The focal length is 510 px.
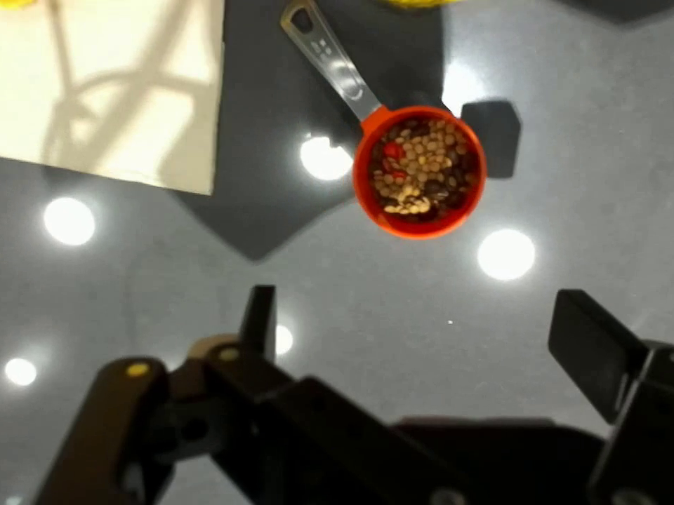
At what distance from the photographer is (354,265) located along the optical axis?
31.0 cm

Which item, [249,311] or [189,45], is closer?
[249,311]

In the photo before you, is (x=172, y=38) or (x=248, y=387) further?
(x=172, y=38)

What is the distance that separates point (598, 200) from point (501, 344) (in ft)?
0.333

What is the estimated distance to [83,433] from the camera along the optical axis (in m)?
0.088

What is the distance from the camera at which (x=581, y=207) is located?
285mm

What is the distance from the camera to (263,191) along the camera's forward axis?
29.7 centimetres

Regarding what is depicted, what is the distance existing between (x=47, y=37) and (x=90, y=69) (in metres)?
0.027

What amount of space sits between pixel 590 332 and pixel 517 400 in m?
0.211

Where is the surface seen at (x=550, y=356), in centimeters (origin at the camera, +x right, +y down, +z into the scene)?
(13.0, 6.4, 32.0)

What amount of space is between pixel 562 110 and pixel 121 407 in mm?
254

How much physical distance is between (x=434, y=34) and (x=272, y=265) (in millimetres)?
157

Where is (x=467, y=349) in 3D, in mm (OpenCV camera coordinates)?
(82, 61, 324)

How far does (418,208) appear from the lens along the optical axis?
0.268 metres

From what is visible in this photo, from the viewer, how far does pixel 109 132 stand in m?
0.291

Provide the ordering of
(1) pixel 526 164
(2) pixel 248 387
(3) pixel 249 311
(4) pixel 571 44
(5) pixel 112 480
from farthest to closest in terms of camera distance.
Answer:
(1) pixel 526 164, (4) pixel 571 44, (3) pixel 249 311, (2) pixel 248 387, (5) pixel 112 480

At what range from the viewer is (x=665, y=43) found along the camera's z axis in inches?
9.89

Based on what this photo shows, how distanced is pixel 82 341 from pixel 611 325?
0.330m

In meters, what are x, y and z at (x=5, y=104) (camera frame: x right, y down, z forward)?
(-0.190, -0.085, 0.290)

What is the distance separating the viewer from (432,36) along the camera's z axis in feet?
0.848

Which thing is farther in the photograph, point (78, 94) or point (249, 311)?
point (78, 94)

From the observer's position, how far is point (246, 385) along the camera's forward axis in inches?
4.04

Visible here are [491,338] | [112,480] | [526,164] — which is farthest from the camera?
[491,338]
